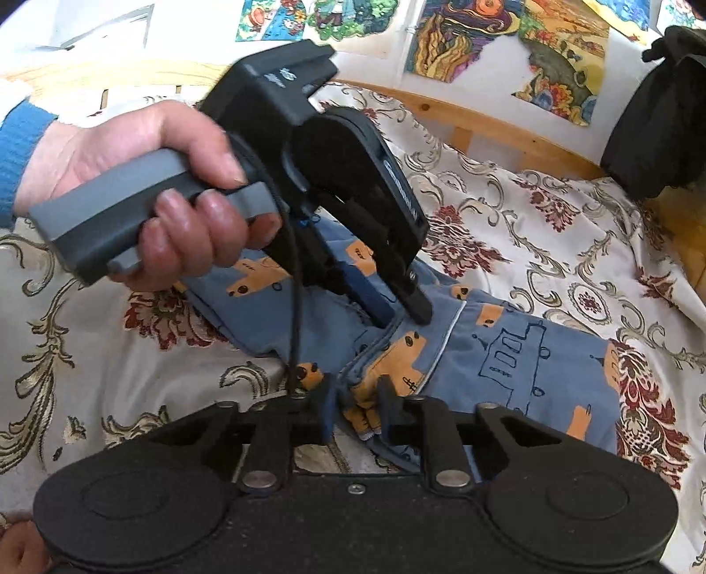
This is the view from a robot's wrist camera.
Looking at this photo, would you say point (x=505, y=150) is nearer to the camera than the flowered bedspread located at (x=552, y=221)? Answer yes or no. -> No
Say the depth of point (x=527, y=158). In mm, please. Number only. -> 684
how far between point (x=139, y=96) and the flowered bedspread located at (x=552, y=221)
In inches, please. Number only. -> 29.1
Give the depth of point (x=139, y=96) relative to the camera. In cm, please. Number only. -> 39.6
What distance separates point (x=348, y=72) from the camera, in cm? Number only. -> 73.2
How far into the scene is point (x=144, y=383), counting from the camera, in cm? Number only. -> 14.3
